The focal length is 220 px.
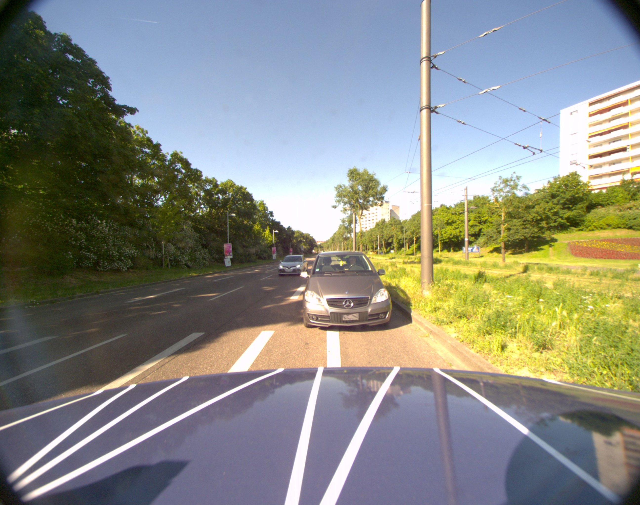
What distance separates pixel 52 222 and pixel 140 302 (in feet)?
32.3

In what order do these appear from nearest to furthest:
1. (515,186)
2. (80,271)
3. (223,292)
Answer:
1. (223,292)
2. (80,271)
3. (515,186)

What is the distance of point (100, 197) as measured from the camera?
11.0 m

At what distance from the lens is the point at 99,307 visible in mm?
7968

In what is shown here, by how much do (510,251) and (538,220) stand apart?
630cm

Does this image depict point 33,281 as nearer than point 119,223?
Yes

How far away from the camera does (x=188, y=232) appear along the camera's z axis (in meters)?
24.0

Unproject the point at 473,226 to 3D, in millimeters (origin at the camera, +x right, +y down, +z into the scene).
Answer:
(31206, -5743, 46082)

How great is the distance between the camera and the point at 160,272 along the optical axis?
17.8 meters

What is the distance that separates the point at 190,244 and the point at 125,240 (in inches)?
251

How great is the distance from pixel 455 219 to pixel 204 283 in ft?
166

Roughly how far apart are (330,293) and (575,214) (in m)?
49.1

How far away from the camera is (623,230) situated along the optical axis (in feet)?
104

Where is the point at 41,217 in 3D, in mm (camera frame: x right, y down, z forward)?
(-16926, -2263, 13574)

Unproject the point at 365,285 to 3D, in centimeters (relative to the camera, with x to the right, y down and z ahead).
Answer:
(92, 62, 464)

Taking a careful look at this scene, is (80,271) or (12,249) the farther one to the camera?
(80,271)

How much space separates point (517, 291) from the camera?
5844mm

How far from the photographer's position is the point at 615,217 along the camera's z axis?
32551 mm

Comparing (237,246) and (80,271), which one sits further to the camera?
(237,246)

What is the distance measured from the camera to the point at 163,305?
7.81 meters

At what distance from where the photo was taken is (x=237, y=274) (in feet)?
64.5

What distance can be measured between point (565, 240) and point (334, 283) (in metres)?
47.2

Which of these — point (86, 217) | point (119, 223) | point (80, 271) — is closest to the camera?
point (80, 271)
